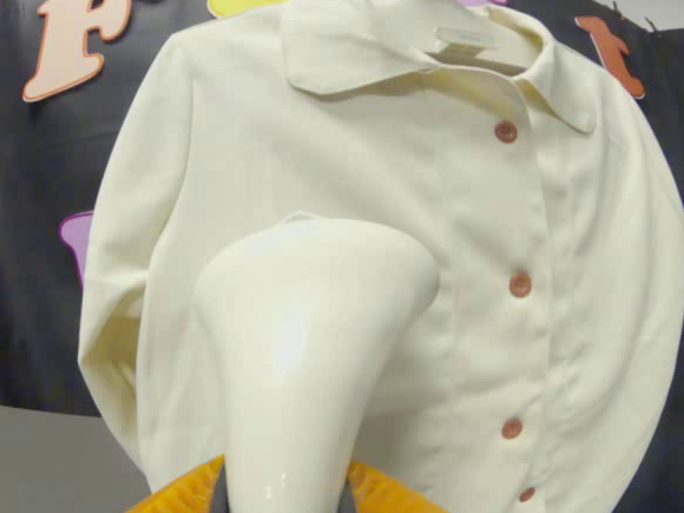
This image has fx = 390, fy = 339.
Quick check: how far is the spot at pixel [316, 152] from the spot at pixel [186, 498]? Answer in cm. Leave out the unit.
17.9
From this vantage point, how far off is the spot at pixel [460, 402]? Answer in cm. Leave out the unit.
19.4
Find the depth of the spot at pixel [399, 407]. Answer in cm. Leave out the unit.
18.9
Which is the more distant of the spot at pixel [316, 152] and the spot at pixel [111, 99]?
spot at pixel [111, 99]
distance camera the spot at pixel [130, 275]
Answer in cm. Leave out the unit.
17.9
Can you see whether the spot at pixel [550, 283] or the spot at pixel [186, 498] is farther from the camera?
spot at pixel [550, 283]
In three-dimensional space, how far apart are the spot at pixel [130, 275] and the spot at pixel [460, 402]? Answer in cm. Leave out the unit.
19.6
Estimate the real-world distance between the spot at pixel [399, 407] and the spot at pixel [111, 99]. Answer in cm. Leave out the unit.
61.8
